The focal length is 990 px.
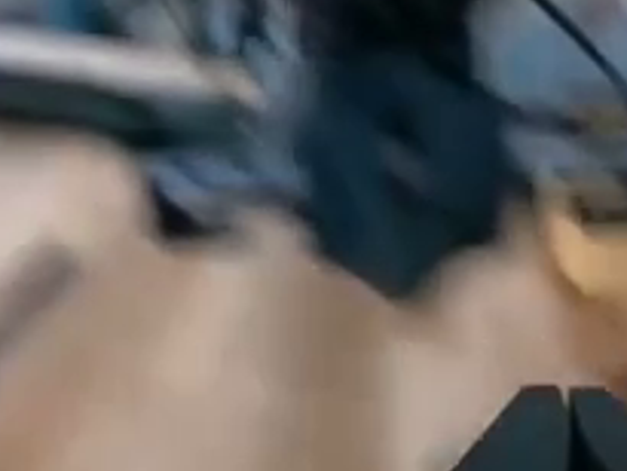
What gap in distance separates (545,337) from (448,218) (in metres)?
0.198

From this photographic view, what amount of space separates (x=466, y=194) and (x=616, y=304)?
9.84 inches

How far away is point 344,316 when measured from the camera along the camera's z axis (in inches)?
20.32

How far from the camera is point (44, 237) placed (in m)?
0.563

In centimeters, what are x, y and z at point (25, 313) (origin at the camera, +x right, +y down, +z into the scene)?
(-13.1, 3.7, 49.2)

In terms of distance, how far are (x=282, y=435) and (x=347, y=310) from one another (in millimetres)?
113

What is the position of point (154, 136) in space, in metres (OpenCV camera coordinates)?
(-0.100, -0.065, 0.681)

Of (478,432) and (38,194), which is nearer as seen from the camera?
(478,432)

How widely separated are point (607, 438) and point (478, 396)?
0.385 meters

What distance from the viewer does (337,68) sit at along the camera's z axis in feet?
1.112

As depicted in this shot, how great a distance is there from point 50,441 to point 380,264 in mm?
154

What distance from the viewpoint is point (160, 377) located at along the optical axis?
45.4cm

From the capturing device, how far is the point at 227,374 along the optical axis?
0.461m

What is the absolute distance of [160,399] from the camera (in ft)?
1.444

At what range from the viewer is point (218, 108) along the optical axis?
0.729m

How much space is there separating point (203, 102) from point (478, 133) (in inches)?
16.63

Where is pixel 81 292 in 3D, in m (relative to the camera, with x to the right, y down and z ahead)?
(-0.111, 0.028, 0.513)

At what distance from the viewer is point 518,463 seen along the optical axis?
0.081 m

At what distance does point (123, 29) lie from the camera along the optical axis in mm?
2078
